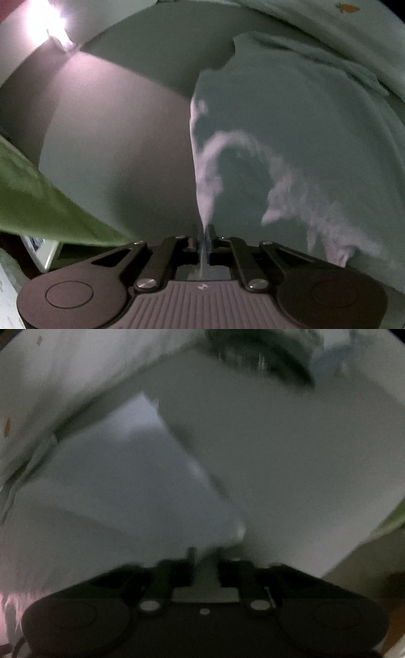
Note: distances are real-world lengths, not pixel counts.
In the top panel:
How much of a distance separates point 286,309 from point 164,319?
1.42 inches

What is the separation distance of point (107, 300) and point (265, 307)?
0.050 m

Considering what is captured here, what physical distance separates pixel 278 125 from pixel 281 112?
22 millimetres

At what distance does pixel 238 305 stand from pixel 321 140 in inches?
8.11

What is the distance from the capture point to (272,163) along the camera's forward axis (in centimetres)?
18.0

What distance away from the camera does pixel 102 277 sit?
0.058 meters

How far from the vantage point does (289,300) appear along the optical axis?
0.153ft

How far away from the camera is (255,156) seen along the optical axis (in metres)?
0.184

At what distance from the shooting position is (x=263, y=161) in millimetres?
182

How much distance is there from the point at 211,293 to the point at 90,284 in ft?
0.142

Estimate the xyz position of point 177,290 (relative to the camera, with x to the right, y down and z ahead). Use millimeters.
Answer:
(-8, 36, 56)

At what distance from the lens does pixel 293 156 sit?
0.594ft

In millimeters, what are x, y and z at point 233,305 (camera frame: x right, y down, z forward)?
(10, 37, 48)

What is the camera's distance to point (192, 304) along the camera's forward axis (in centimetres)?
5.0

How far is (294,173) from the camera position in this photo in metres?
0.174

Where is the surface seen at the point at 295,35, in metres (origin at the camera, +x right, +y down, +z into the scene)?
(0.231, -0.364, 0.309)

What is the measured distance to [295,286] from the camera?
0.053m

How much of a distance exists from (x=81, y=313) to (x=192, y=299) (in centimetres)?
3.7
